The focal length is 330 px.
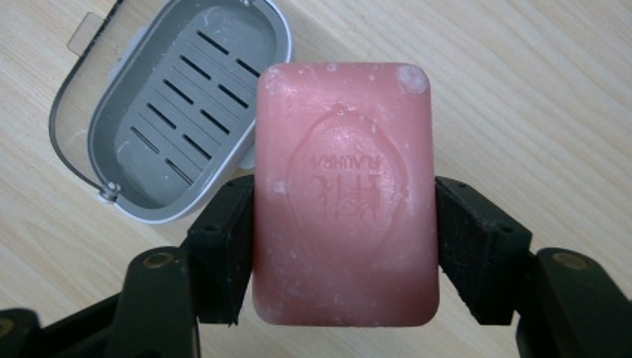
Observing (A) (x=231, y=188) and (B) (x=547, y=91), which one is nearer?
(A) (x=231, y=188)

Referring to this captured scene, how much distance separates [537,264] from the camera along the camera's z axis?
6.7 cm

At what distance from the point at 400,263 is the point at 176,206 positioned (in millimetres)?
113

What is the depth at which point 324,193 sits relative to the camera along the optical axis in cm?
8.7

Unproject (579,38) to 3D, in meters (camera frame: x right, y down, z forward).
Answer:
(0.164, -0.088, 0.200)

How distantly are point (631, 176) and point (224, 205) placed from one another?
0.26 meters

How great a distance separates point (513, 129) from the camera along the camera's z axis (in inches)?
8.09

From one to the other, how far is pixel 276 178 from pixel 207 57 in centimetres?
12.0

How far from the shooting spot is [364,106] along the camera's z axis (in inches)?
3.51

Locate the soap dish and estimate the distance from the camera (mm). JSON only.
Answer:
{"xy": [172, 105], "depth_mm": 179}

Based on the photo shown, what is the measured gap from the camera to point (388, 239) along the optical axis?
8.7cm

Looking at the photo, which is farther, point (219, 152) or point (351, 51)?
point (351, 51)

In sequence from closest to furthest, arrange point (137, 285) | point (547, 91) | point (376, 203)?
point (137, 285)
point (376, 203)
point (547, 91)

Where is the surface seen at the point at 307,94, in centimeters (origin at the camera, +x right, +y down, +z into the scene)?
(-0.2, -2.3, 9.0)

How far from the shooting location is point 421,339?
0.711ft

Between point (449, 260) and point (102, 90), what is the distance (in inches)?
9.04

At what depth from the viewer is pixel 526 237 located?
68 mm

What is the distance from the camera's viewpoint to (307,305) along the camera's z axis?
8.6cm
